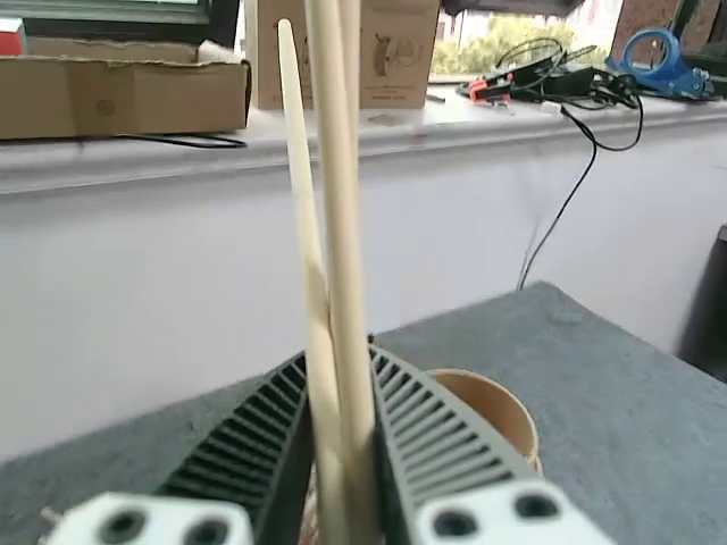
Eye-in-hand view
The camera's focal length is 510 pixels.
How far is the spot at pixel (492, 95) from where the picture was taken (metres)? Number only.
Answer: 0.597
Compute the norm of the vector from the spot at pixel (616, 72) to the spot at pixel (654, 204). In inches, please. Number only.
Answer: 10.4
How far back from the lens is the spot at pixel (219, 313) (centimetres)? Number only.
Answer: 50.9
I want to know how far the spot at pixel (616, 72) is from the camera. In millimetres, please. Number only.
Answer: 714
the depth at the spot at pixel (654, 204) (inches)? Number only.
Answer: 34.1
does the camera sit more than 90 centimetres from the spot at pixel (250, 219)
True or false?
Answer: False.
